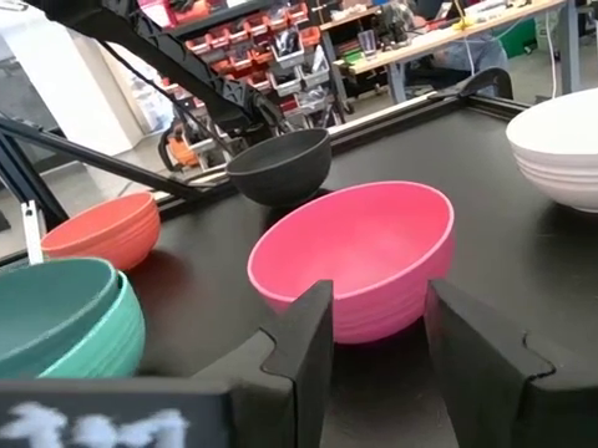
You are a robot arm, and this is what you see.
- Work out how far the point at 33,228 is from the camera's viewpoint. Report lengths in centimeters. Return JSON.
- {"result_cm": 64.6}
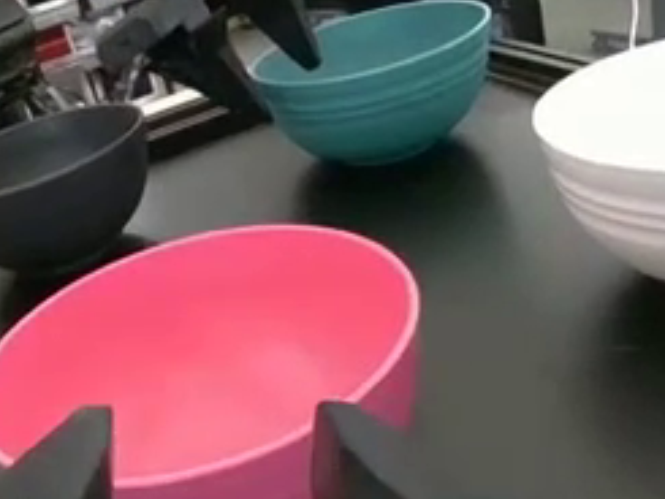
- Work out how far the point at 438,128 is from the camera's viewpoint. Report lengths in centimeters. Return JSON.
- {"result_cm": 55.3}
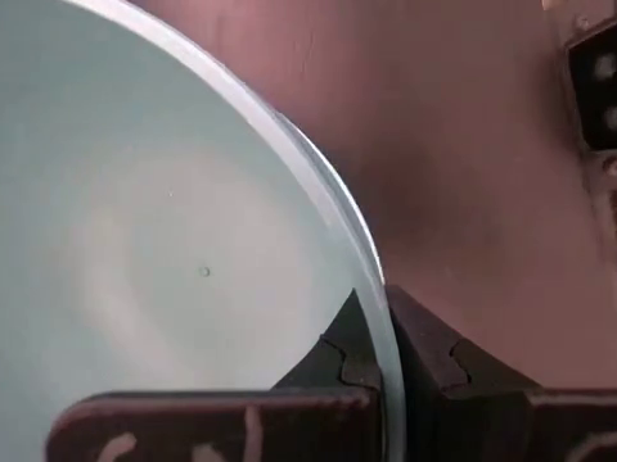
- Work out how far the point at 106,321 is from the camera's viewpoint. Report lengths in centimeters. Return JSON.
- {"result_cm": 14.9}
